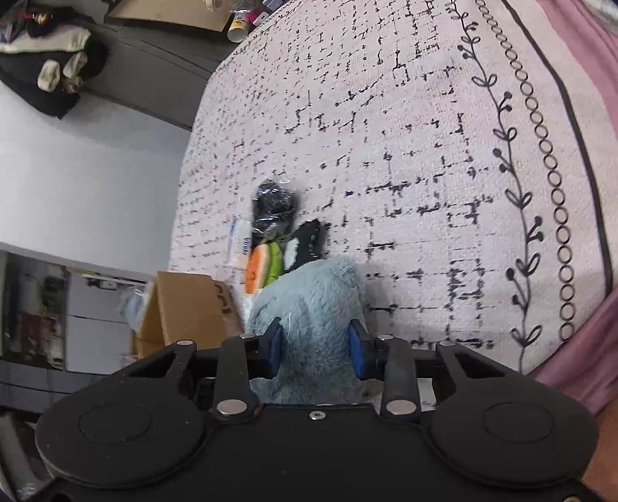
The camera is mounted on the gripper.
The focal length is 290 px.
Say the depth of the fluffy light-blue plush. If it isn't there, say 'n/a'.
approximately 13.5 centimetres
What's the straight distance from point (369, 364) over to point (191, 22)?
approximately 93.6 centimetres
